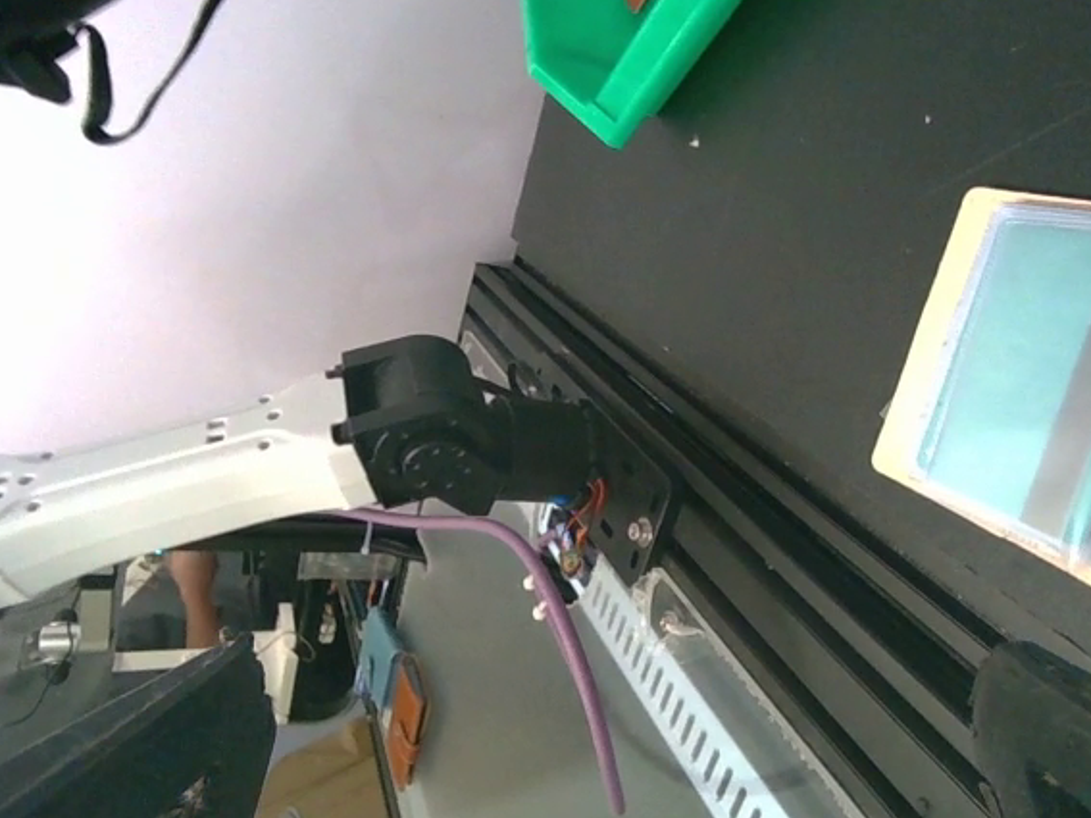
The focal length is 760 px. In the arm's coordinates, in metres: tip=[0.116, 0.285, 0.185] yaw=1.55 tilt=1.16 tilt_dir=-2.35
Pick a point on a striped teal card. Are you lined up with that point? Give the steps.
Striped teal card: pixel (1013, 370)
Where the gripper would land, going straight down: right of the picture
Error right in the picture ≈ -0.044 m
Error up in the picture ≈ 0.078 m
Picture right, in the arm's axes = (cos(yaw), sin(yaw)) = (cos(1.55), sin(1.55)) = (0.021, 1.000)
Picture up, in the arm's axes = (-sin(yaw), cos(yaw)) = (-1.000, 0.021)
Move = error right × picture right + error up × picture up = -0.044 × (0.021, 1.000) + 0.078 × (-1.000, 0.021) = (-0.079, -0.042) m
New position = tip + move = (0.116, 0.285) + (-0.079, -0.042) = (0.037, 0.243) m
Length of the move = √((-0.079)² + (-0.042)²) = 0.089 m
Lined up (within 0.02 m)? 0.089 ≥ 0.02, so no
